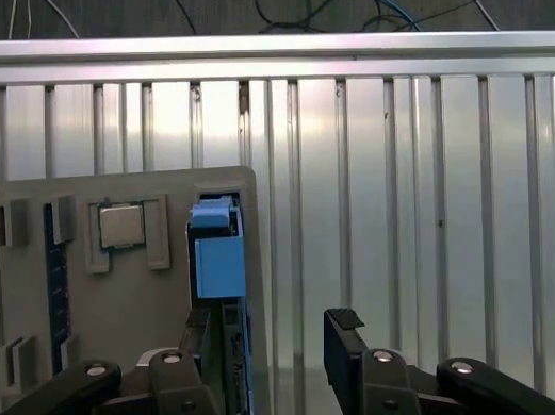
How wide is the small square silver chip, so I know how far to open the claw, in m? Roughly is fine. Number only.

0.03

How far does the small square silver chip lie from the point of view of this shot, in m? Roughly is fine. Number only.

0.33

